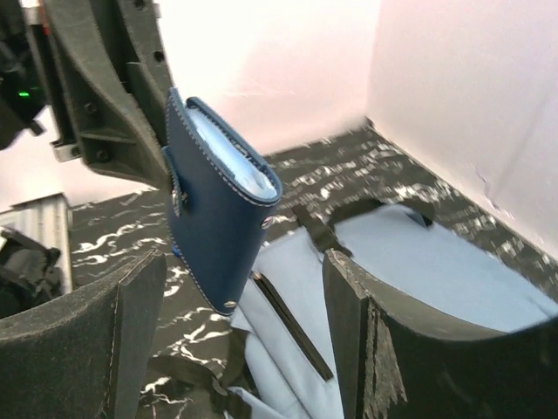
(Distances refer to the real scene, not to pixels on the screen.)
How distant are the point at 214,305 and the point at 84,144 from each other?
12.6 cm

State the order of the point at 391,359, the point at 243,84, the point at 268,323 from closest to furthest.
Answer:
the point at 391,359, the point at 268,323, the point at 243,84

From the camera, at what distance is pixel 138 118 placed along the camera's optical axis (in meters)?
0.20

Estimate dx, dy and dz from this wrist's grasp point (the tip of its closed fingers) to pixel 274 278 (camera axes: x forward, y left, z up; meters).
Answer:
(0.352, -0.008, -0.071)

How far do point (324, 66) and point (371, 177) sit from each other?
277mm

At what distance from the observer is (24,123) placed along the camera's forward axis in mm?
280

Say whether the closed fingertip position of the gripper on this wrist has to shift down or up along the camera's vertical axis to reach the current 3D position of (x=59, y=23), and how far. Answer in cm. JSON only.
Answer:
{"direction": "up", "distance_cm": 11.7}

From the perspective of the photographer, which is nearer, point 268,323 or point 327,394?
point 327,394

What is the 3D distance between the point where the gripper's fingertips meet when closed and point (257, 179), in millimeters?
32

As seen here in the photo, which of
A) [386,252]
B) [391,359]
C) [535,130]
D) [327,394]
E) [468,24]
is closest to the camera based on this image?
[391,359]

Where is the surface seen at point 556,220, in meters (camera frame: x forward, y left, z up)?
(0.621, -0.445, -0.018)

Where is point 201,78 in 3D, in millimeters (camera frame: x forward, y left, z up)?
(740, 153, 257)

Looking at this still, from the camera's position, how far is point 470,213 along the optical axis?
700 millimetres

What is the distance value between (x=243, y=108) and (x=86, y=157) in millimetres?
623

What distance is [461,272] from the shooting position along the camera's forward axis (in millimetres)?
474

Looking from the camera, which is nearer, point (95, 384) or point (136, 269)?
point (95, 384)

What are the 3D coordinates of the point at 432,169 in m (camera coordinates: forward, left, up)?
(0.803, -0.321, 0.083)

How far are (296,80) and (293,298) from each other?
21.19 inches

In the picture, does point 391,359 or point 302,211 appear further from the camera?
point 302,211

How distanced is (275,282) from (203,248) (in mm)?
315

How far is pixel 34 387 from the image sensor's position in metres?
0.06

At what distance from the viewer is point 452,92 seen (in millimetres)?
733

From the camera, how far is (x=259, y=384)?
0.43m

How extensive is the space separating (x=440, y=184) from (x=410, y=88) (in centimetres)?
22.2

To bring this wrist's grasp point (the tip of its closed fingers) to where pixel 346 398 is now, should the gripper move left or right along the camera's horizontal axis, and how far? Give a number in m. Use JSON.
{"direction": "right", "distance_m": 0.034}

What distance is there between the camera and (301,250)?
0.54m

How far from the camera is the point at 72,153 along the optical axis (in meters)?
0.23
